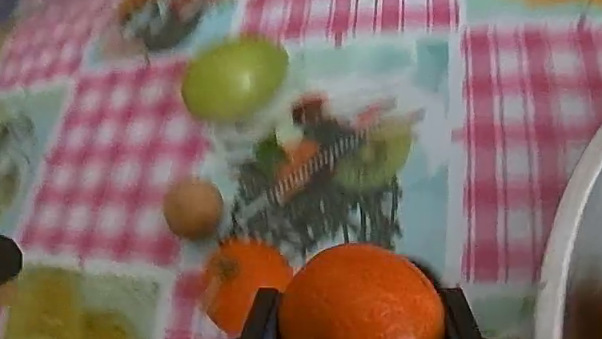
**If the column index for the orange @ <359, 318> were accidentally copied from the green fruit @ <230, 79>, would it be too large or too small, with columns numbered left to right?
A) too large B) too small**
B

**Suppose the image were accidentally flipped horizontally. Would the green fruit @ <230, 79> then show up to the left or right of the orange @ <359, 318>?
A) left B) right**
B

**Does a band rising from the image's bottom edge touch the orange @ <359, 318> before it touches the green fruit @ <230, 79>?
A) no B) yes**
B

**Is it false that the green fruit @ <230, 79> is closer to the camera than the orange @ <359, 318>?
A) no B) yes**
B

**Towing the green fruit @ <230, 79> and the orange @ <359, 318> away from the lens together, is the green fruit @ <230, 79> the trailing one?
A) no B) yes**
A

